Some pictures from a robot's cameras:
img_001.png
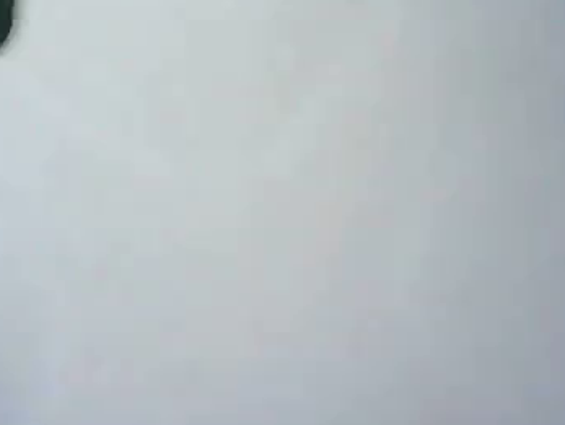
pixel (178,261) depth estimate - 204 millimeters
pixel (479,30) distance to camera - 181 millimeters
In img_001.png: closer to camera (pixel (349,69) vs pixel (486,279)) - pixel (349,69)
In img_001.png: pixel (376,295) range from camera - 214 millimeters
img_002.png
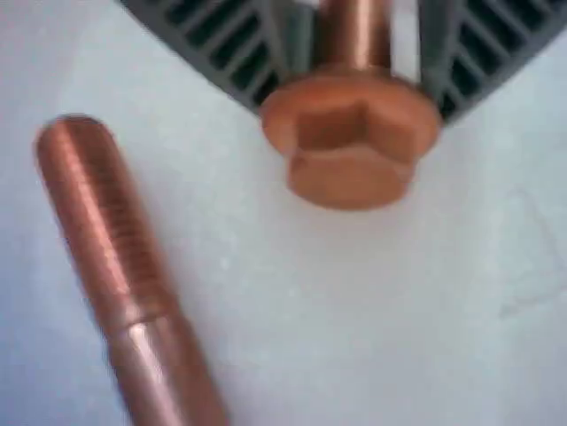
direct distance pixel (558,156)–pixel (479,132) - 23 millimeters
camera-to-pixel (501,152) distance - 110 millimeters
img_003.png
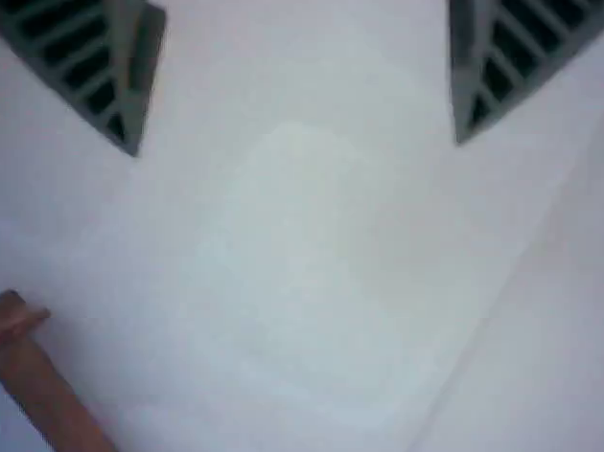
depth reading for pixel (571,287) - 194 millimeters
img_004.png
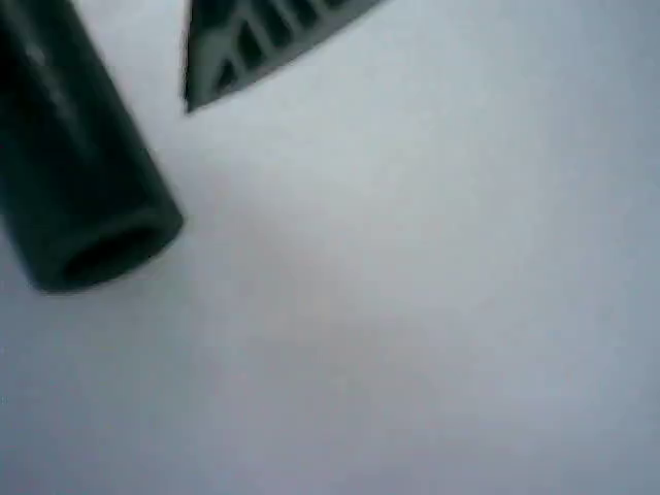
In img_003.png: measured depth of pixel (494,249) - 193 millimeters
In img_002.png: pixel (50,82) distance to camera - 108 millimeters
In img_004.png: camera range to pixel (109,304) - 154 millimeters
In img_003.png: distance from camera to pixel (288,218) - 186 millimeters
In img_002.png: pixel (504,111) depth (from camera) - 106 millimeters
